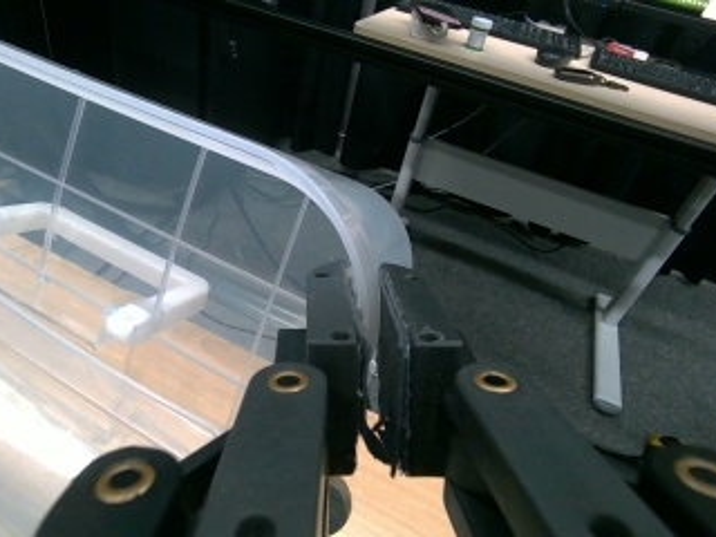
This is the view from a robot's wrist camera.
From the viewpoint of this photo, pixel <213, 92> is 5 feet away.
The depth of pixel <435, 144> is 5 feet.
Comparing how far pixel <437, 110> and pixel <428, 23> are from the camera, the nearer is pixel <428, 23>.
